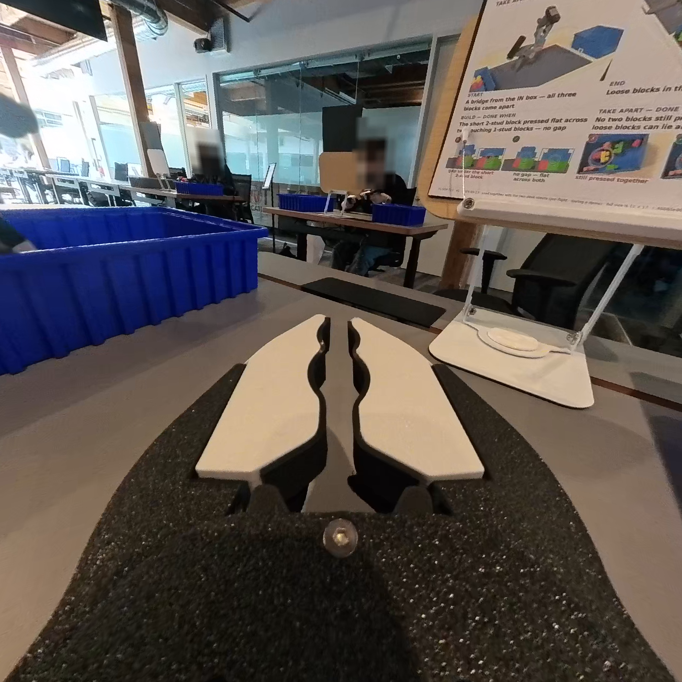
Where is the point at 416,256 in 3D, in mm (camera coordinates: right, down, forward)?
(527, -587, 1999)

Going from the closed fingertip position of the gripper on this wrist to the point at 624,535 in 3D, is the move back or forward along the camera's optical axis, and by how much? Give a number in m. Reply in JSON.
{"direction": "forward", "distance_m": 0.028}

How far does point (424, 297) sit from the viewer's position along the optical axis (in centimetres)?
54.5

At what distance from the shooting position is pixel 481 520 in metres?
0.05

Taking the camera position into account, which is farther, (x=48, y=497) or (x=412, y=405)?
(x=48, y=497)

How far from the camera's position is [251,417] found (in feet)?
0.25

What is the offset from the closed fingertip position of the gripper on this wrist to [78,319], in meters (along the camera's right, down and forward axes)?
(-0.262, -0.011, 0.143)

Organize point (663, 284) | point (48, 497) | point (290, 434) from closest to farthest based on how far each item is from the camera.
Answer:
1. point (290, 434)
2. point (48, 497)
3. point (663, 284)

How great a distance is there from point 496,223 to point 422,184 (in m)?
0.11

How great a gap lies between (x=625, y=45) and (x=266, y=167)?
5500 mm

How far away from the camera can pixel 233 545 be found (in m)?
0.05

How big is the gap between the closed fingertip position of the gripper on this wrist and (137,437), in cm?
17.7

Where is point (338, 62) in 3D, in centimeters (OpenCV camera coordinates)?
(-3.4, -356.0, 365.5)

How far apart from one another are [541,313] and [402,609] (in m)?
1.35

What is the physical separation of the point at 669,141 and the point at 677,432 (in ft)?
0.86

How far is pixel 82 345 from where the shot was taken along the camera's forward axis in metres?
0.30

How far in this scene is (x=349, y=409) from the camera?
25.0cm

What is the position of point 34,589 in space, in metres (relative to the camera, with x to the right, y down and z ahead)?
(-0.136, 0.111, 0.127)

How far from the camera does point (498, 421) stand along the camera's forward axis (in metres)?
0.07

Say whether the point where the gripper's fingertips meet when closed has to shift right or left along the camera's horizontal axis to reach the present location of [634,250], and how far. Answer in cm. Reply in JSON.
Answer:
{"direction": "right", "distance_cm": 30.1}

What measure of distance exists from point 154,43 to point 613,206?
775.6cm

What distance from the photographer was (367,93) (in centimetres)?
367.4

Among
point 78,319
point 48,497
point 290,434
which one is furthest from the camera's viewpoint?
point 78,319

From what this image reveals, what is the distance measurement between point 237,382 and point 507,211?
0.34 m

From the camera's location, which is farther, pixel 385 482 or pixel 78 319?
pixel 78 319

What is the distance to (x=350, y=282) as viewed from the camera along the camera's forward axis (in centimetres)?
59.6
